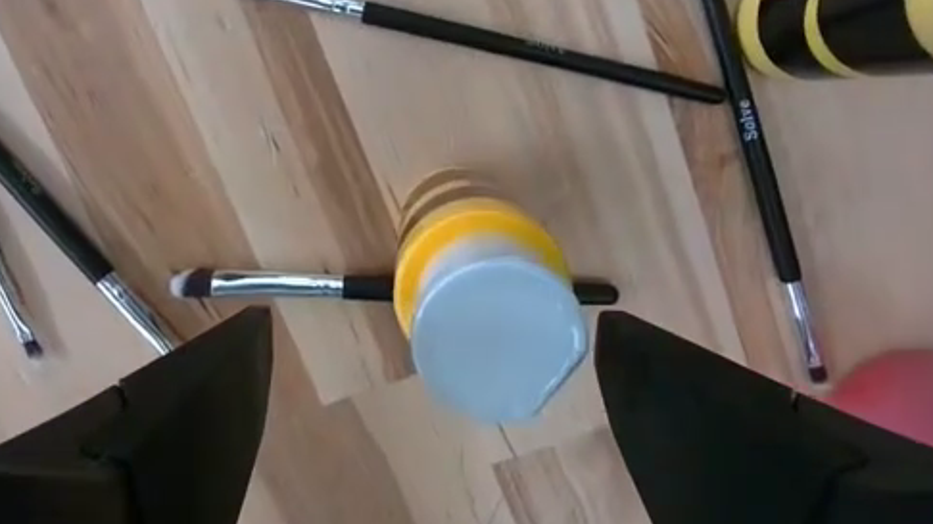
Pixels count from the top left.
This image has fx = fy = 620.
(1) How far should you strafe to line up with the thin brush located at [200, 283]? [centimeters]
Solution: Left 7 centimeters.
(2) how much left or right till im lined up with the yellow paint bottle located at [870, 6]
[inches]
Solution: Right 4 inches.
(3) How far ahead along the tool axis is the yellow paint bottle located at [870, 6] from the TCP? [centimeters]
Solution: 4 centimeters.
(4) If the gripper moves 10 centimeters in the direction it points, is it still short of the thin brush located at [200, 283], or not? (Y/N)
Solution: N.
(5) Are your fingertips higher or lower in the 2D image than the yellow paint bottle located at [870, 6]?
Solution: Lower.
